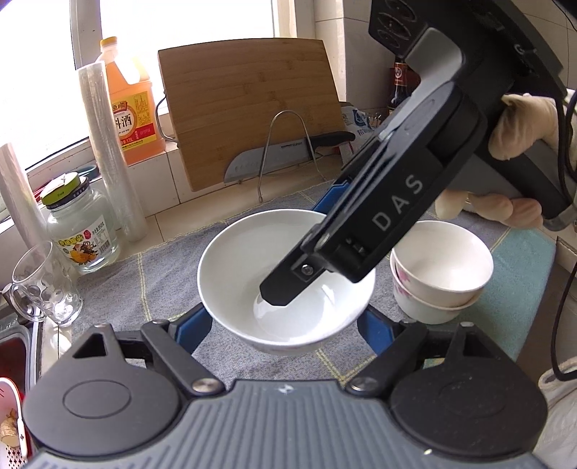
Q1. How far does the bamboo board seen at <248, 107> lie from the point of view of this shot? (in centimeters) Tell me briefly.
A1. About 42.2 cm.

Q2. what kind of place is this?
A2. It's a kitchen counter by a window.

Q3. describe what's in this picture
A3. A black gripper marked DAS holds a white bowl above a cloth-covered kitchen counter, with more white bowls to the right and a wooden board, a large knife, a jar and a bottle of orange liquid near the window.

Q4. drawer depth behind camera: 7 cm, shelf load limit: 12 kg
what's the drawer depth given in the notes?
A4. 7 cm

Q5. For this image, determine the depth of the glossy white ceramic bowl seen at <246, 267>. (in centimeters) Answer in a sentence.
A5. The glossy white ceramic bowl seen at <246, 267> sits about 18.8 cm away.

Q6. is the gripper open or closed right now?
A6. It's partly closed, pinching the rim of a white bowl.

